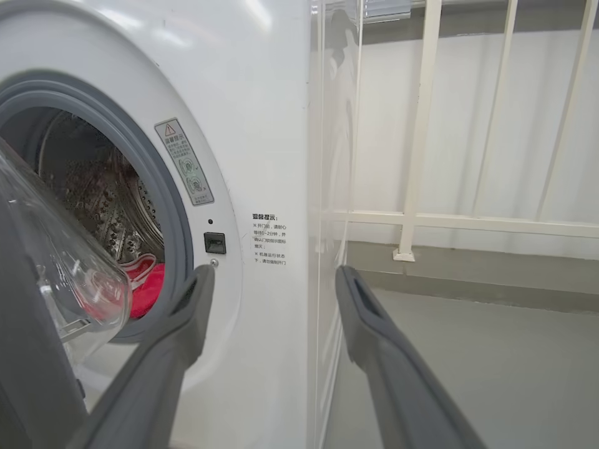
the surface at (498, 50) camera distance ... 43.0 inches
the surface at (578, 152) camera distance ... 43.3 inches
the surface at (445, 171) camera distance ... 48.4 inches
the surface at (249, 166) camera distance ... 9.9 inches
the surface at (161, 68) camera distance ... 9.6 inches
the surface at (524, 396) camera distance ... 27.8 inches
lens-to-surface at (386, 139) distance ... 48.5 inches
